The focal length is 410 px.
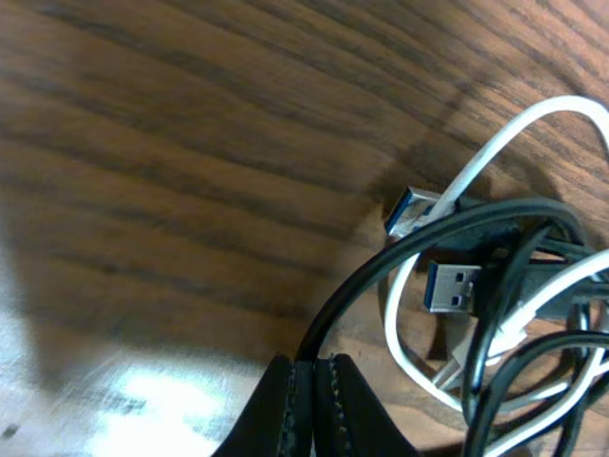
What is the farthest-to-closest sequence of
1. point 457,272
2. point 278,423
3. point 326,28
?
point 457,272, point 326,28, point 278,423

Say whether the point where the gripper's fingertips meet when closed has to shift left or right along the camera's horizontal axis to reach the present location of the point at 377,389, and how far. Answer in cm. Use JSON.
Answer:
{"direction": "right", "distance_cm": 2.0}

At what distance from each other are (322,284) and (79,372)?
0.055 meters

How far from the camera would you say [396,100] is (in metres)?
0.093

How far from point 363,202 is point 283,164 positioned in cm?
2.2

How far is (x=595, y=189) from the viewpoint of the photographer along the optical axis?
0.123m

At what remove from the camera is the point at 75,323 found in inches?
3.23

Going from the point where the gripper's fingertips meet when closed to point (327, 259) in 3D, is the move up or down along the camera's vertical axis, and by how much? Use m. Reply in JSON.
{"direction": "up", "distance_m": 0.027}

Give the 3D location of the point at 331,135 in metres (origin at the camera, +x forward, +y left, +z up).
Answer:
(0.090, -0.006, 0.020)

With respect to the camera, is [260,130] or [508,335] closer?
[260,130]

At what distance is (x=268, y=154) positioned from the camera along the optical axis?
8.6 cm

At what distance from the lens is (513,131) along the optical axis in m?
0.104

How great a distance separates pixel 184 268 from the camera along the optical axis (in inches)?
3.41

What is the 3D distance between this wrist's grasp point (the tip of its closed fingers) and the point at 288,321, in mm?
13

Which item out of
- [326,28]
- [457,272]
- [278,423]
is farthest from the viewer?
[457,272]

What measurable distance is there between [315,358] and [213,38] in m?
0.073

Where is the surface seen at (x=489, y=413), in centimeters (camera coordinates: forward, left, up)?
(10.5, -4.8, -4.8)

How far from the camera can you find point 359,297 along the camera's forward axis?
10.3cm

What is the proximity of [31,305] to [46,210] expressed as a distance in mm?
19

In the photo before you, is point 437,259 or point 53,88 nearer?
point 53,88

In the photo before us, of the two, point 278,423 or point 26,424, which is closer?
point 278,423

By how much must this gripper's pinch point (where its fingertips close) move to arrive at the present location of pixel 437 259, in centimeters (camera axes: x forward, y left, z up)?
(1.1, -3.5, 2.6)

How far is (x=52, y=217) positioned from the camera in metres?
0.076

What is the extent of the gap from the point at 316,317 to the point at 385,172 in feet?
0.126

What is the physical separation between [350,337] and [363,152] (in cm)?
4.7

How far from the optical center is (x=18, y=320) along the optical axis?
7.9cm

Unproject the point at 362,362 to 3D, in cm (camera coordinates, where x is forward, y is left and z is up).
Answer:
(11.0, -1.5, -3.6)
